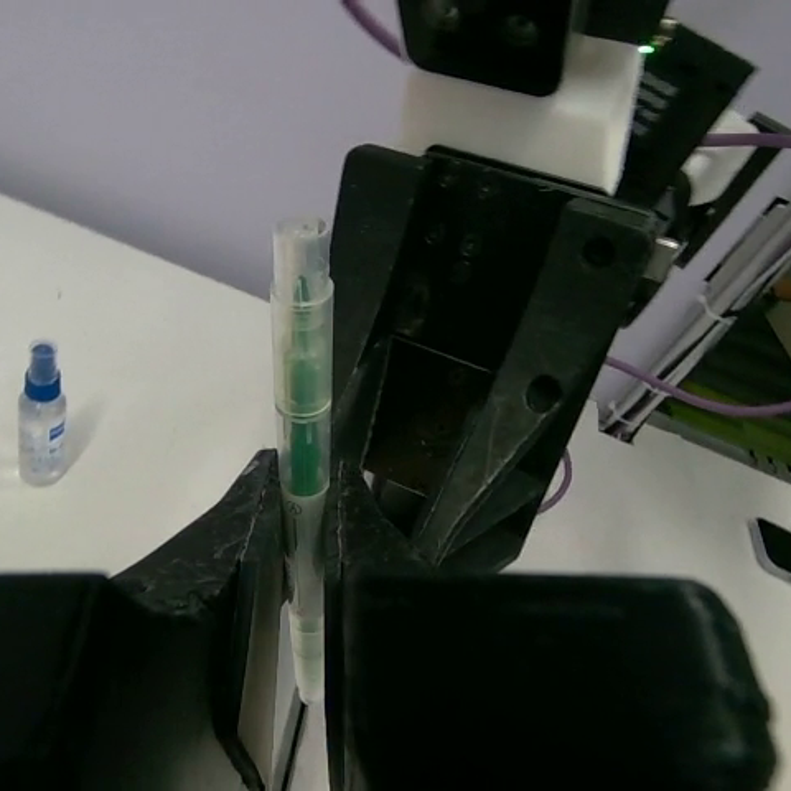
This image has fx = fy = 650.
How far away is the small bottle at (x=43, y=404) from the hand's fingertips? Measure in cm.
34.3 cm
